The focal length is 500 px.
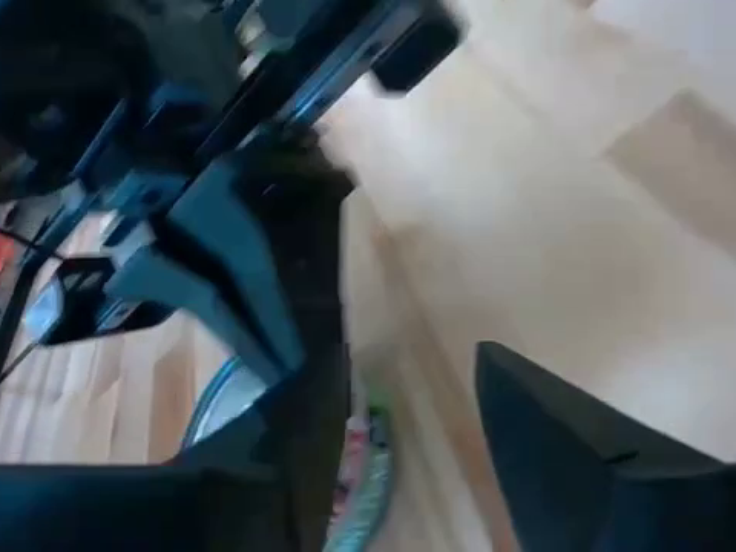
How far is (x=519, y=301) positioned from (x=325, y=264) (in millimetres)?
65

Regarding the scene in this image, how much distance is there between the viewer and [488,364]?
0.096m

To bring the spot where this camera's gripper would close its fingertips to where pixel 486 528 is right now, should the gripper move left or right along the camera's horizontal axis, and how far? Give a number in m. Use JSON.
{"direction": "right", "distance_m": 0.022}

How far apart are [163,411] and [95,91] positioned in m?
0.212

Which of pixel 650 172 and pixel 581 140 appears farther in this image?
pixel 581 140

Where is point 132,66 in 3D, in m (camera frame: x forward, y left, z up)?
(0.130, 0.062, 0.055)

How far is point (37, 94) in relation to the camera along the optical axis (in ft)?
0.366

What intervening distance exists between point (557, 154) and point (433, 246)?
5.8cm

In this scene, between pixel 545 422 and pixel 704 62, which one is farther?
pixel 704 62

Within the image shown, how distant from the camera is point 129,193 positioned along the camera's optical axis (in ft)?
0.483

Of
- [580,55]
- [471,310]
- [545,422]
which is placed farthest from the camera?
[580,55]

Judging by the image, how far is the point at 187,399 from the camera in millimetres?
276

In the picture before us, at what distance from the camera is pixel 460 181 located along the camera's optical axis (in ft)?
0.688

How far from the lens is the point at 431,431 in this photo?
6.47 inches

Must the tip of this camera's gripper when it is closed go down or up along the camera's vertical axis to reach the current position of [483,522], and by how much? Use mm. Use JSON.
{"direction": "down", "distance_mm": 50}

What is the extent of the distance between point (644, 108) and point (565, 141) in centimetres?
2.7

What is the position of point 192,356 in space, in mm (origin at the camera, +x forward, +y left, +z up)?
(294, 104, -48)

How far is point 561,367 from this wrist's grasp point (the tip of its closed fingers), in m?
0.059

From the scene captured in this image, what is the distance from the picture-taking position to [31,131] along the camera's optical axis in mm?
121

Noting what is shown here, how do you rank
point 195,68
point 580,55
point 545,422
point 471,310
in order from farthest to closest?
1. point 580,55
2. point 471,310
3. point 195,68
4. point 545,422

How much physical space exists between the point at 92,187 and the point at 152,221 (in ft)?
0.065

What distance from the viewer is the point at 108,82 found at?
0.125 metres

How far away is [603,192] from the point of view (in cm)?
16.2

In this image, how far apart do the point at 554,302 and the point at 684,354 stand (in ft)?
0.131

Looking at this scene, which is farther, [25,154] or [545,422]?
[25,154]

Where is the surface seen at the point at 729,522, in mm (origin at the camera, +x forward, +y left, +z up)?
(41, -30, -21)

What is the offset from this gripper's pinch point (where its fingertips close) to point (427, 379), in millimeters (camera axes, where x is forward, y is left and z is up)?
(66, -10, -17)
